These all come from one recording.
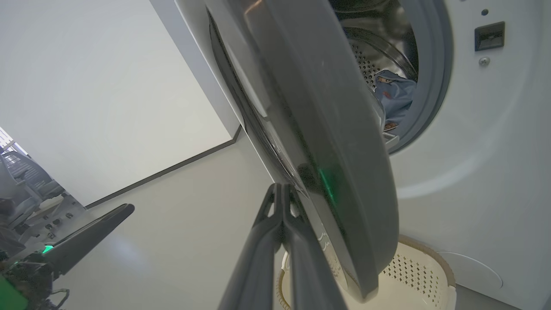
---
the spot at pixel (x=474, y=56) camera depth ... 19.4 cm
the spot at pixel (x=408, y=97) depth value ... 38.6 cm
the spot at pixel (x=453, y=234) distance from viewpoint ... 31.1 cm
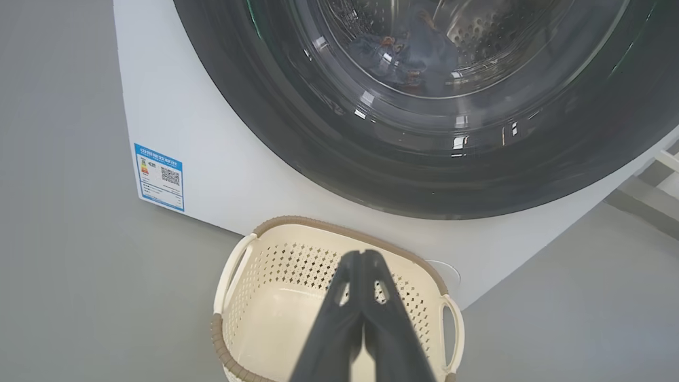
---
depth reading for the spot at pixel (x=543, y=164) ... 31.5 cm
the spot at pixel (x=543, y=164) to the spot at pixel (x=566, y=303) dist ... 57.1 cm
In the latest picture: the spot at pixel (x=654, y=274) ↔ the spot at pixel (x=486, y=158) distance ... 105.8 cm
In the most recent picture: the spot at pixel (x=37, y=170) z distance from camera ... 53.4 cm
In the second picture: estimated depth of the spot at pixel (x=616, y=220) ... 108.3 cm
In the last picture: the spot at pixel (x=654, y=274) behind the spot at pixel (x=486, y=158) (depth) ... 57.8 cm
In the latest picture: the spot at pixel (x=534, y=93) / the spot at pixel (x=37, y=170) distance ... 69.7 cm
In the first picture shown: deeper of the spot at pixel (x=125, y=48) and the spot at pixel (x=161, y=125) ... the spot at pixel (x=161, y=125)
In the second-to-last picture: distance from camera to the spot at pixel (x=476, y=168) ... 23.6 cm
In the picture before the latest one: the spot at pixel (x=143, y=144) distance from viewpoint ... 157.5 cm
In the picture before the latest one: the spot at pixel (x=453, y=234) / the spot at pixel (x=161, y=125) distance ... 163.7 cm
